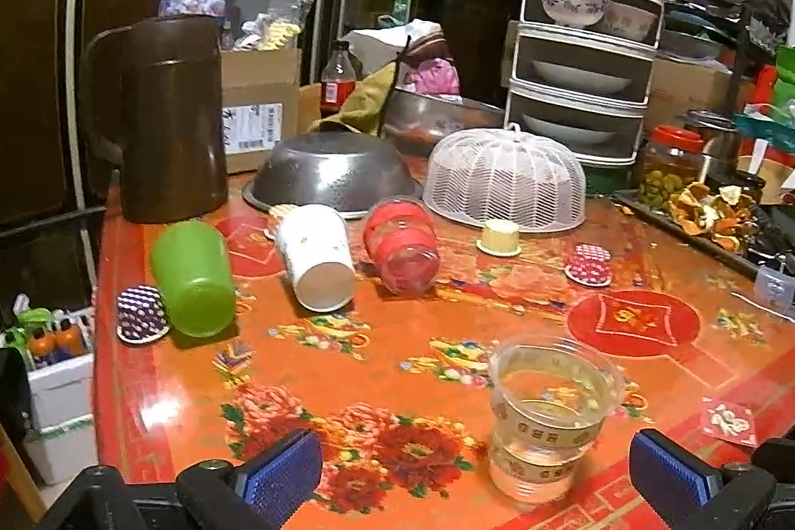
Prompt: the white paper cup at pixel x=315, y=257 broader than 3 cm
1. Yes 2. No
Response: 1. Yes

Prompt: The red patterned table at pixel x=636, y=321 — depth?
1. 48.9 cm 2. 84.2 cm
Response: 1. 48.9 cm

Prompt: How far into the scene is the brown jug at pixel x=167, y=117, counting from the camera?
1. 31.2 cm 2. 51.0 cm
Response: 2. 51.0 cm

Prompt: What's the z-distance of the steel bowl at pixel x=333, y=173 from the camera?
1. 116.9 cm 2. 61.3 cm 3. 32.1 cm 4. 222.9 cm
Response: 2. 61.3 cm

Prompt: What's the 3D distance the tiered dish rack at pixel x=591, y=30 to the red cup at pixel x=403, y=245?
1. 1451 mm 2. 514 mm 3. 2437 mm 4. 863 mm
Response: 2. 514 mm

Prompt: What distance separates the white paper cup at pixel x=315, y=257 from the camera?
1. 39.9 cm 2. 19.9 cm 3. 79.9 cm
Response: 1. 39.9 cm

